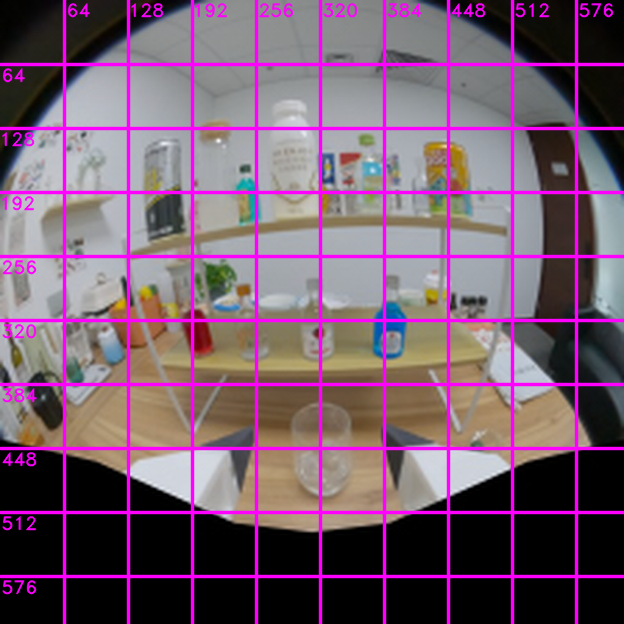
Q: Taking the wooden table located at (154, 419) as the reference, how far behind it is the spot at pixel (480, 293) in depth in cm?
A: 164.4
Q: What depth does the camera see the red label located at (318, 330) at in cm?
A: 28.3
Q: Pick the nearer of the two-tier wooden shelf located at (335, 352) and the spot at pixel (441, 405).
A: two-tier wooden shelf located at (335, 352)
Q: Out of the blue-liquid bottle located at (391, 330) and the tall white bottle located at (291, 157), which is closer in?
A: tall white bottle
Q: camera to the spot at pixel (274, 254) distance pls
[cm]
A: 207.9
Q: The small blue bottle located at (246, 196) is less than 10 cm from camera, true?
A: nope
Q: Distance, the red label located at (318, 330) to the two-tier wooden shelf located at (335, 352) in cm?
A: 5.2
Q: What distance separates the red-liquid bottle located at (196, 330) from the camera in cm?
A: 30.5
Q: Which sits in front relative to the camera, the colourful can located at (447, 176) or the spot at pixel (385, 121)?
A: colourful can located at (447, 176)
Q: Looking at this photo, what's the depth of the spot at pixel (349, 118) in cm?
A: 156.0
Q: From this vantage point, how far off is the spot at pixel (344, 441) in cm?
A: 21.5
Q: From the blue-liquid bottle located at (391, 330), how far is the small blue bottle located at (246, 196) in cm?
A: 28.1
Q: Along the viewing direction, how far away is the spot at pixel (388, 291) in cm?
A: 27.0
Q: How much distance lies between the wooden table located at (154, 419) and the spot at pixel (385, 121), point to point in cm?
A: 242.0
